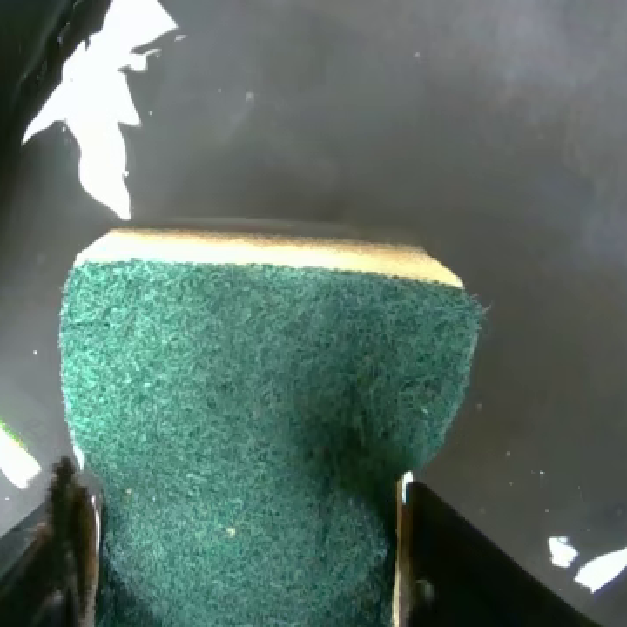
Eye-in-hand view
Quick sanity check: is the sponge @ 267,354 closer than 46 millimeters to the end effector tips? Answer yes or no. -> Yes
